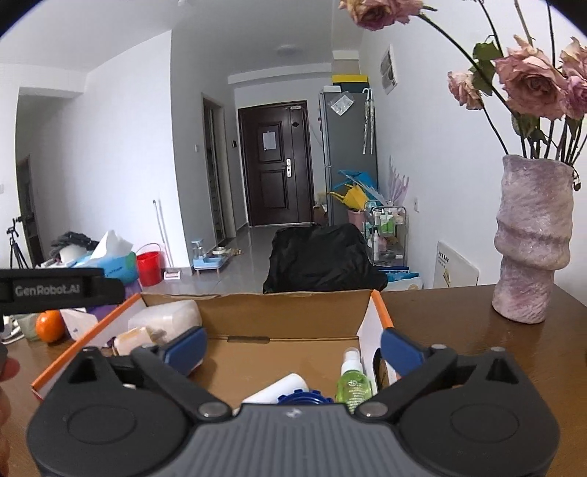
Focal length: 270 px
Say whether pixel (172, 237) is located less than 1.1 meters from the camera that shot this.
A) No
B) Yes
A)
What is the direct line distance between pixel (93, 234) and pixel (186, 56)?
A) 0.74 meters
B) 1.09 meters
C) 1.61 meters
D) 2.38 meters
D)
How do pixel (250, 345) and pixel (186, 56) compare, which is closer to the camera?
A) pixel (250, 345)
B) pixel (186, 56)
A)
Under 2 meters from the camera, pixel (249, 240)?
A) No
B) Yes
A)
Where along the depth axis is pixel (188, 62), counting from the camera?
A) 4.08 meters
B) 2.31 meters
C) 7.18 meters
B)
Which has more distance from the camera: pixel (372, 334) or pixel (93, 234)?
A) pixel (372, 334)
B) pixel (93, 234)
B)
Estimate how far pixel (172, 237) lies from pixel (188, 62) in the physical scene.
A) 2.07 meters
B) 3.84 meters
A)
